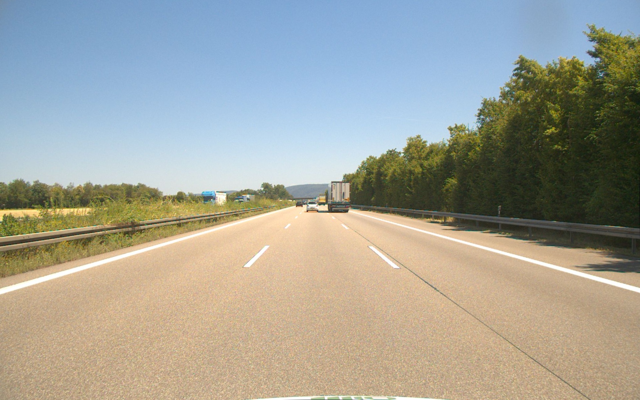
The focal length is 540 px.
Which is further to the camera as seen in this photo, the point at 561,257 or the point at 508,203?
the point at 508,203

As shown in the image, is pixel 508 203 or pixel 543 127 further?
pixel 508 203

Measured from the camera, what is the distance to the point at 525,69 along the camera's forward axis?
29428 mm

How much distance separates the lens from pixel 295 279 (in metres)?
10.5

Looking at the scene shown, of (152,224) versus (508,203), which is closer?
(152,224)

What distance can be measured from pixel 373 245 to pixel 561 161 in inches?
517

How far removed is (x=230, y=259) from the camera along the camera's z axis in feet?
46.1

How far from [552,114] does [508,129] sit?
4.41m

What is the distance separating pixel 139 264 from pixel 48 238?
275 centimetres

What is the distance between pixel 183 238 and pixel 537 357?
59.1ft

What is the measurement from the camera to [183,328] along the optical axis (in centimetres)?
643

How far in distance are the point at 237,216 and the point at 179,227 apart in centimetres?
1931

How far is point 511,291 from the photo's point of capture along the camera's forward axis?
9.21 meters

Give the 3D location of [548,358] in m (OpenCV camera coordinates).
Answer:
(2.22, 1.52, 5.34)

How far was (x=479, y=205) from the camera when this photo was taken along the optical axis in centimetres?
3524

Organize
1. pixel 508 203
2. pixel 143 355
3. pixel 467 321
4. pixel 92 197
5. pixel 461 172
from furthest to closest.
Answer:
1. pixel 461 172
2. pixel 508 203
3. pixel 92 197
4. pixel 467 321
5. pixel 143 355

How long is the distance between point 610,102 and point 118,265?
778 inches

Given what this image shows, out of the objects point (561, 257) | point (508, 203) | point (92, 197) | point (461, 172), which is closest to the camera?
point (561, 257)

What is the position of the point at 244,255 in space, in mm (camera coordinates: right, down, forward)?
(-2278, 1571, 15210)

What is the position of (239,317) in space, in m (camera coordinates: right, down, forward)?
(-1.13, 1.51, 7.08)

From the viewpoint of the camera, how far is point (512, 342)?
5.93 metres

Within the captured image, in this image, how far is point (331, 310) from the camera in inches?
303

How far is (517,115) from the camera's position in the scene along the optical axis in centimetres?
3066
